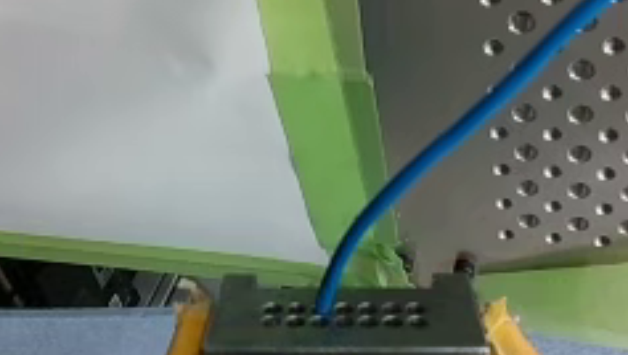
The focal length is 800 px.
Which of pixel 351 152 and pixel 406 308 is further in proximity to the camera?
pixel 351 152

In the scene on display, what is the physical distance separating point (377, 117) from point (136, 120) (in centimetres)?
11.9

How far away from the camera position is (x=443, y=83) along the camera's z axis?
11.98 inches

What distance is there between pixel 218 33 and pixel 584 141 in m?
0.148

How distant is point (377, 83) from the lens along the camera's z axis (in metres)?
0.313

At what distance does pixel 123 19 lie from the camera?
0.335 metres

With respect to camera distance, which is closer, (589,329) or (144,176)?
(589,329)

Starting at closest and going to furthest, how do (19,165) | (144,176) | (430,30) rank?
(430,30)
(144,176)
(19,165)

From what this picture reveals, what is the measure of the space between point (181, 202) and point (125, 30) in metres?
0.102

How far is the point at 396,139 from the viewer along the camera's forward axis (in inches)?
13.07

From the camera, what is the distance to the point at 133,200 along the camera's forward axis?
16.59 inches

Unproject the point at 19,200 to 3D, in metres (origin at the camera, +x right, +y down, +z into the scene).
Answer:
(-0.167, 0.013, 0.459)

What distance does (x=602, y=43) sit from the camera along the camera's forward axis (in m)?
0.272

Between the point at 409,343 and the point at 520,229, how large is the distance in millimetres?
247

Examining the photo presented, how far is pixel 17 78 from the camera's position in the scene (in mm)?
389

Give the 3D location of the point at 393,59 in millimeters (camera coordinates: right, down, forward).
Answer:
(30, -44, 303)

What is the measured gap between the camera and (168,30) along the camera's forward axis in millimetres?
329

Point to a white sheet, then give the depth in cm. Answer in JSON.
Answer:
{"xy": [30, 41], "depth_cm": 36.7}
